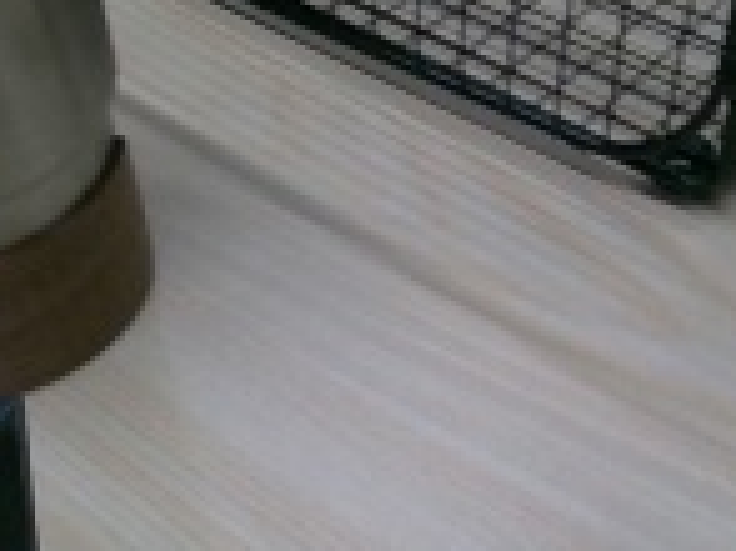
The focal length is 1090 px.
**Question:** Work out how far the spot at (548, 127) is from the camera's viewpoint.
**Answer:** About 9.8 inches from the camera.

**Question:** Check: the spot at (518, 172) nearer than 4 inches to camera? Yes or no?
**Answer:** No

**Question:** Estimate depth: the spot at (137, 493).
**Answer:** Depth: 7.4 inches.

**Question:** What's the distance between the spot at (413, 92) and the spot at (157, 52)?
**Answer:** It comes to 2.7 inches.

